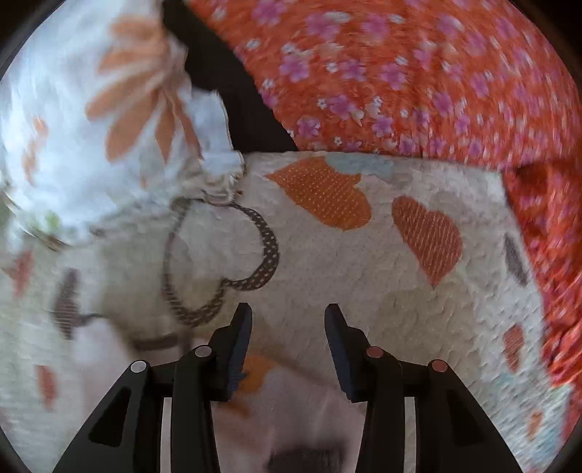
Query: Now find how far point (x=364, y=264) is from point (x=179, y=296). [metres]
Result: 0.151 m or so.
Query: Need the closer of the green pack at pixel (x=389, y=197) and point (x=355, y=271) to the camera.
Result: I can't find the green pack in this picture.
Query: Point to a pink cloth.
Result: (x=302, y=418)
